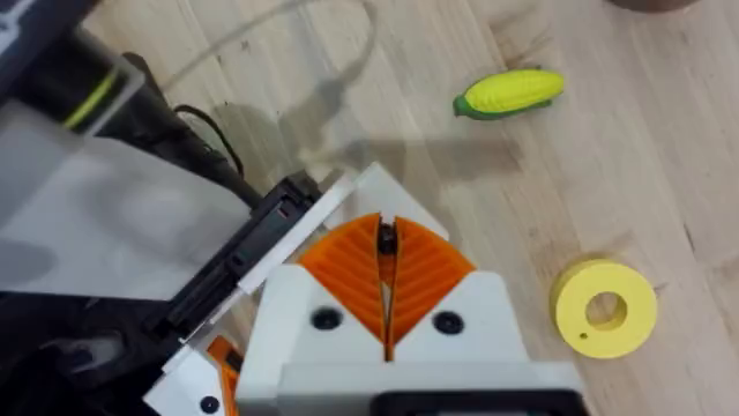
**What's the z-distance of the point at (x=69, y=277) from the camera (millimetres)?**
144 millimetres

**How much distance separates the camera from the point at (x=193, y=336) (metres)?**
0.222 metres

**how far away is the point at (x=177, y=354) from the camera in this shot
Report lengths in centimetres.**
21.9 centimetres

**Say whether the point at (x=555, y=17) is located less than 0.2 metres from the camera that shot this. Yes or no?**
No

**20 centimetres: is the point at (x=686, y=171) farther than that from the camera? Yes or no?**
Yes

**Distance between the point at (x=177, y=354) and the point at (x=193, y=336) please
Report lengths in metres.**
0.011 metres

